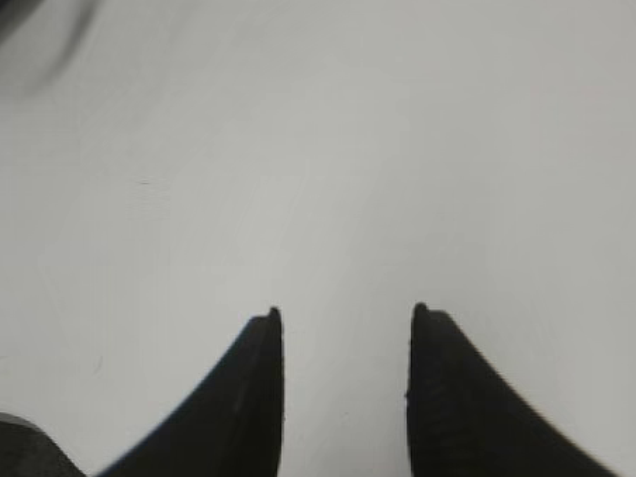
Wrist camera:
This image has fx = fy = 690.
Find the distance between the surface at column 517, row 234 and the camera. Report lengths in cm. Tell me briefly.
It's 39.4 centimeters away.

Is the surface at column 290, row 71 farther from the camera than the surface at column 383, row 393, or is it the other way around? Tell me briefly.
Looks like the surface at column 290, row 71.

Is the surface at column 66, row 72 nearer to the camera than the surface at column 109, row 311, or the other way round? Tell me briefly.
The surface at column 109, row 311 is nearer.

